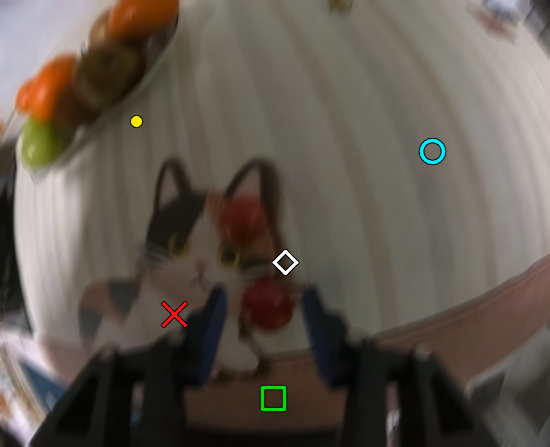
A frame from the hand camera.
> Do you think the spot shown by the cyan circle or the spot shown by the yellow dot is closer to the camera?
the spot shown by the cyan circle
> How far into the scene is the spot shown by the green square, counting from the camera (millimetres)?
about 138 millimeters
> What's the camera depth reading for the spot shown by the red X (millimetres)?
about 154 millimeters
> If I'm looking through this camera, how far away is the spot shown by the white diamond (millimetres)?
about 139 millimeters
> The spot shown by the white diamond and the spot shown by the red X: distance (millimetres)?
about 93 millimeters
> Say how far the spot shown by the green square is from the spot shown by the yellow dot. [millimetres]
about 252 millimeters
